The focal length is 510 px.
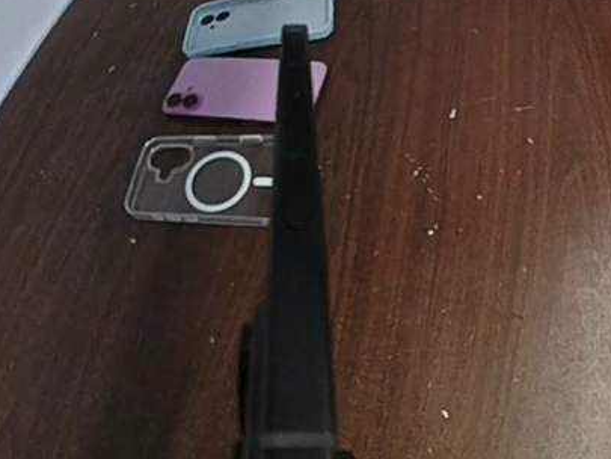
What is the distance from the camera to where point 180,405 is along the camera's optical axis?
1.059 ft

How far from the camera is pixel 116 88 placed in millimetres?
487

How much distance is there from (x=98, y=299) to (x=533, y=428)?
323 millimetres

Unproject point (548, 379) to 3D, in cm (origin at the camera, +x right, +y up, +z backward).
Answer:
(14.8, -9.2, -27.8)

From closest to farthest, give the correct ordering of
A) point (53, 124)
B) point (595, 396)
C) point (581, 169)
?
1. point (595, 396)
2. point (581, 169)
3. point (53, 124)

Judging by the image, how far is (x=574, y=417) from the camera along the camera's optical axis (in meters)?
0.263

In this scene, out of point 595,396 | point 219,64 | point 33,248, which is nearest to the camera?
point 595,396

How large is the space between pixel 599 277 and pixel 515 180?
0.092 m

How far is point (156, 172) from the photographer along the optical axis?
41.8cm

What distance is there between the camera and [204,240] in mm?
377

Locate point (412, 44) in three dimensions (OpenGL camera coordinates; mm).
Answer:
(95, 162, -422)

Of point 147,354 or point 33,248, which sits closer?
point 147,354

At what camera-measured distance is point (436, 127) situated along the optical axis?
0.376m

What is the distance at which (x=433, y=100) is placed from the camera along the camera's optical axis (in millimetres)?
388

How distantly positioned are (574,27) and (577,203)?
0.608 feet

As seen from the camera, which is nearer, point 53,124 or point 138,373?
point 138,373

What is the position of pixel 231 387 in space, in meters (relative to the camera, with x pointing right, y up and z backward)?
(-0.048, -0.104, -0.322)

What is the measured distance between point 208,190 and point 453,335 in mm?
216

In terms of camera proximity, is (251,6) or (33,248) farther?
(251,6)

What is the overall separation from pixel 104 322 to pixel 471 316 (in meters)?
0.265

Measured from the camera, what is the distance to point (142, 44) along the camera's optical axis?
51.2cm

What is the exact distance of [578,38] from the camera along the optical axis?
38.5 centimetres

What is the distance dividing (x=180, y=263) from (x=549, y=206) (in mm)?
272
